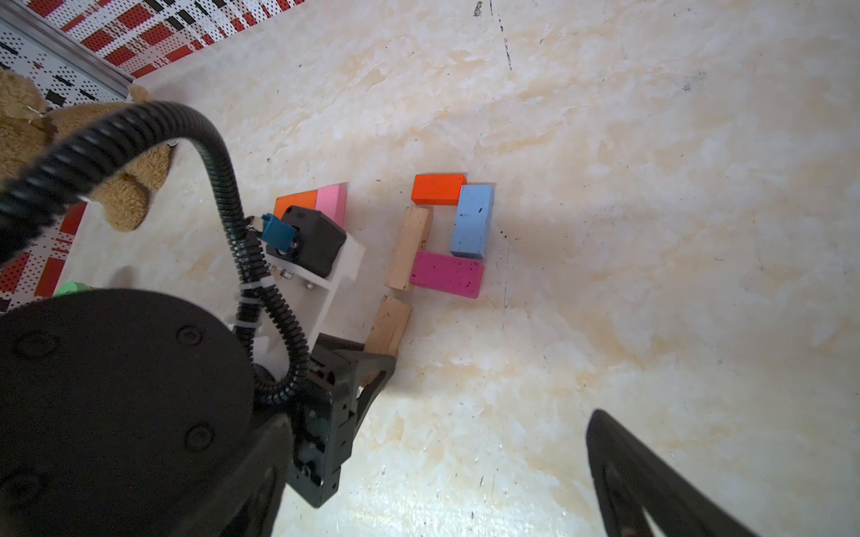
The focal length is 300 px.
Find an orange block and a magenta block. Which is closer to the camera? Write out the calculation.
Orange block: at (438, 188), depth ≈ 28.8 cm
Magenta block: at (444, 274), depth ≈ 26.0 cm
Compare the depths: 26.0 < 28.8
Closer to the camera: magenta block
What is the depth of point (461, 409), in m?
0.239
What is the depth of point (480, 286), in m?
0.261
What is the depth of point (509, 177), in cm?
27.9
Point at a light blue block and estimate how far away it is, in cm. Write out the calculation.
Pixel: (472, 221)
Edge pixels: (466, 258), (479, 183)
Size in pixels = √((479 − 466)² + (258 − 183)²) = 76 px
Real size ≈ 6.5 cm
Depth = focal length × real size / size in pixels = 300 × 6.5 / 76 = 25.7 cm
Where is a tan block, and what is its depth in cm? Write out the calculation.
Pixel: (410, 249)
Edge pixels: (396, 289), (421, 207)
Size in pixels = √((421 − 396)² + (289 − 207)²) = 86 px
Real size ≈ 7.6 cm
Depth = focal length × real size / size in pixels = 300 × 7.6 / 86 = 26.5 cm
